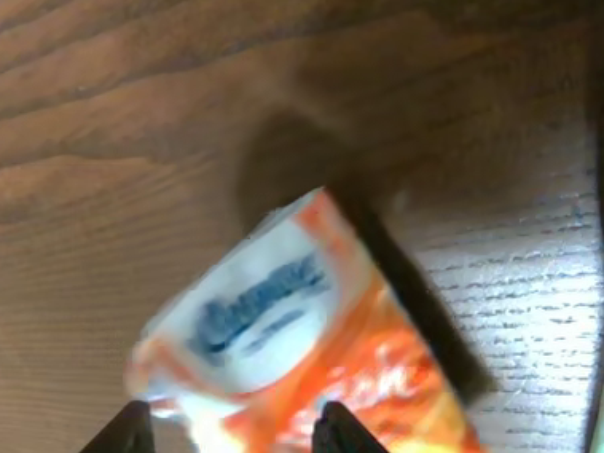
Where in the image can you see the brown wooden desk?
(3,168)

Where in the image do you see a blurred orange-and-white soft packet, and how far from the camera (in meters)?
(308, 359), 0.109 meters

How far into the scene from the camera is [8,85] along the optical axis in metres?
0.151

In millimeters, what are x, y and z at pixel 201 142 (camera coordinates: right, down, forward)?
(-26, -21, 131)

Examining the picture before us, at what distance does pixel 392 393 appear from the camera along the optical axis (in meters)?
0.113

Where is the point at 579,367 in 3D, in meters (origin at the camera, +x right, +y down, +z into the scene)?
(0.058, 0.030, 0.116)

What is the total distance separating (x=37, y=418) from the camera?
0.228m

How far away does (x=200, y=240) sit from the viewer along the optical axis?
0.144m

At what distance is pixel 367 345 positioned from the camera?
111mm

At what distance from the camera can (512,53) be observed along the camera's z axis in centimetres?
9.9

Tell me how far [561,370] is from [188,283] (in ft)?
0.317

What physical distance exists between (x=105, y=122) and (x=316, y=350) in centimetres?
8.7

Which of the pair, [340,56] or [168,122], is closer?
[340,56]

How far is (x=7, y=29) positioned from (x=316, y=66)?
97mm

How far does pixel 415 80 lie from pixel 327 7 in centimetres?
2.3

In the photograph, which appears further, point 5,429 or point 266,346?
point 5,429

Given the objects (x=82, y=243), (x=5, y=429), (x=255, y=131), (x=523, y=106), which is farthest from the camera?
(x=5, y=429)

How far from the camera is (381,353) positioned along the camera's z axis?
112mm

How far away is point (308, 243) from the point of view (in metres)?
0.110
